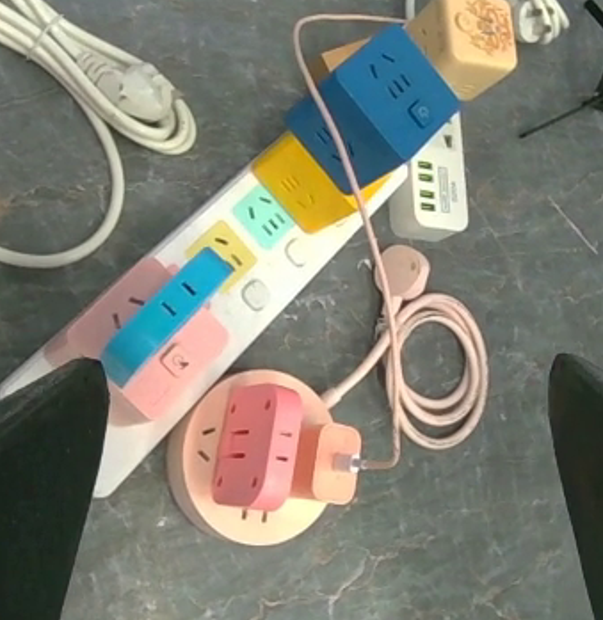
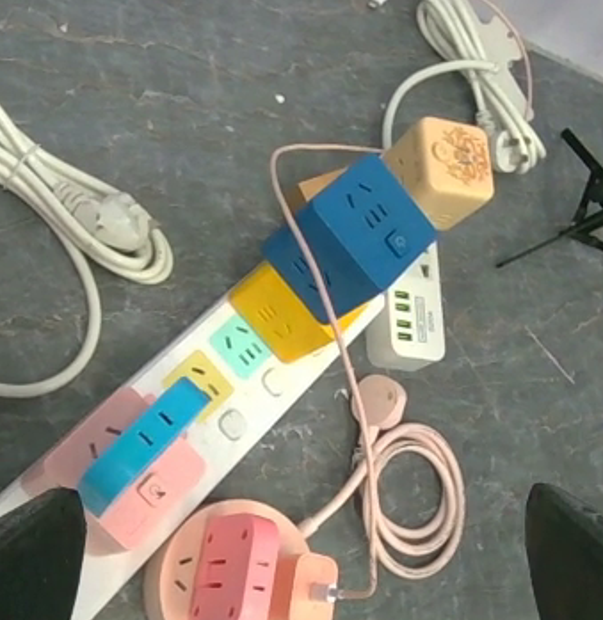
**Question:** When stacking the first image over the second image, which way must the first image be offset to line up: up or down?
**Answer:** down

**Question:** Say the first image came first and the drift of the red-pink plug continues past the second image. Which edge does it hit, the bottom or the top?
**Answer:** the bottom

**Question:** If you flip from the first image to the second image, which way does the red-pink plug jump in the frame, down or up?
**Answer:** down

